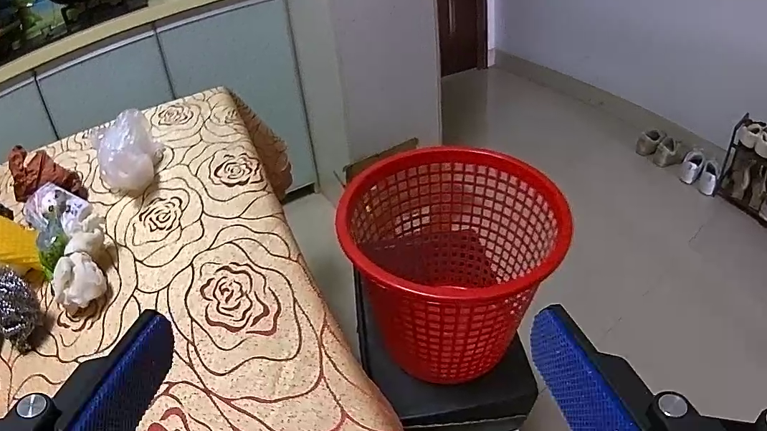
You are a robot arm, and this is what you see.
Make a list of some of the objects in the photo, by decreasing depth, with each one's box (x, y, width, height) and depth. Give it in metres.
1. shoe: [636, 129, 29, 27], 1.492 m
2. shoe: [653, 136, 32, 32], 1.429 m
3. shoe: [680, 149, 25, 36], 1.317 m
4. shoe: [697, 160, 23, 36], 1.265 m
5. red plastic basket: [336, 147, 237, 237], 0.497 m
6. white crumpled plastic bag: [94, 110, 67, 84], 0.413 m
7. brown crumpled plastic bag: [7, 146, 81, 56], 0.411 m
8. white crumpled plastic bag: [52, 252, 56, 60], 0.293 m

